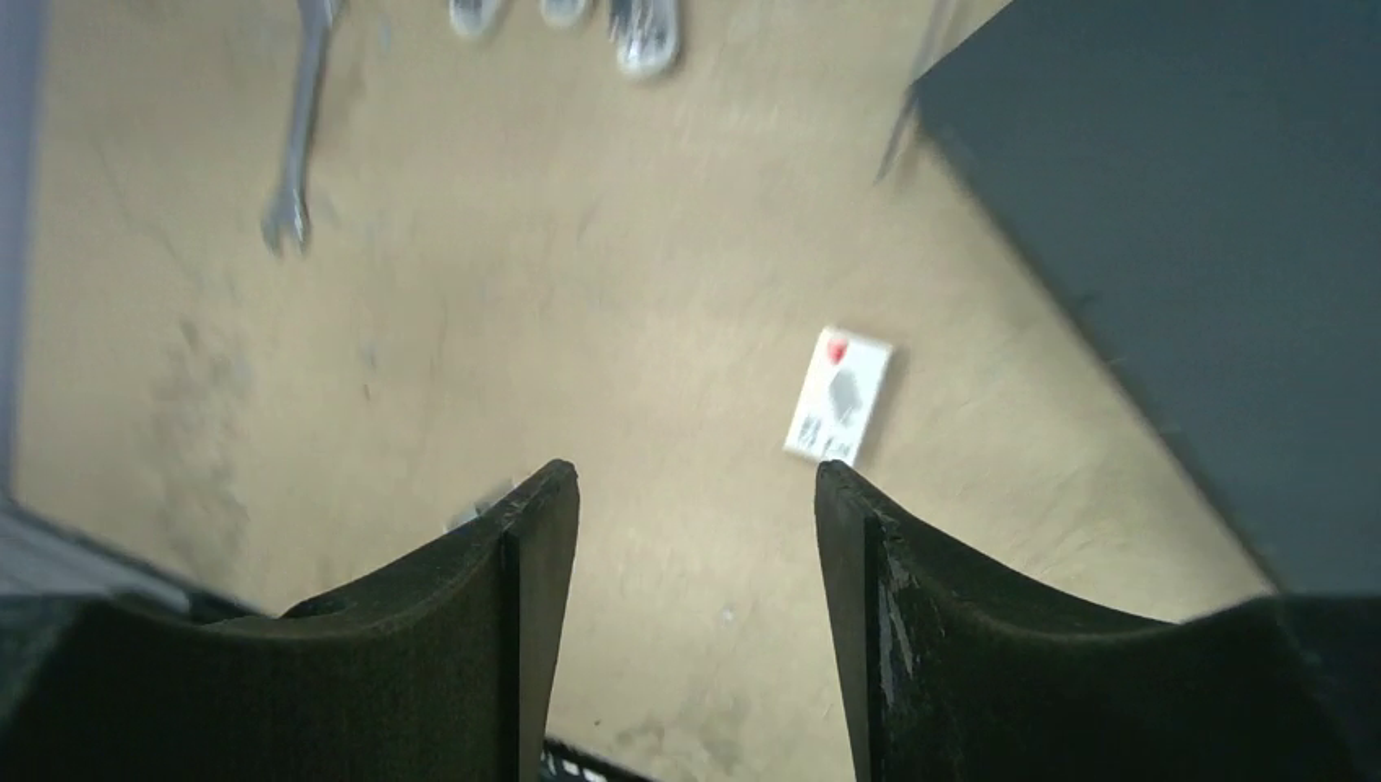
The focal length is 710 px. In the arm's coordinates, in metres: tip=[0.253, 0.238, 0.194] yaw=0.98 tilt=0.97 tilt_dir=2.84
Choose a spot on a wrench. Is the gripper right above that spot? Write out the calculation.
Wrench: at (285, 219)
Spot straight below the gripper: (846, 444)
Error right in the picture ≈ -0.336 m
Error up in the picture ≈ 0.130 m
Picture right, in the arm's axes = (cos(yaw), sin(yaw)) = (cos(0.98), sin(0.98)) = (0.557, 0.830)
Picture up, in the arm's axes = (-sin(yaw), cos(yaw)) = (-0.830, 0.557)
Move = error right · picture right + error up · picture up = -0.336 · (0.557, 0.830) + 0.130 · (-0.830, 0.557) = (-0.295, -0.206) m
New position = tip + move = (0.253, 0.238) + (-0.295, -0.206) = (-0.042, 0.032) m
Distance to move = √((-0.295)² + (-0.206)²) = 0.360 m
Lined up (within 0.02 m)? 0.360 ≥ 0.02, so no
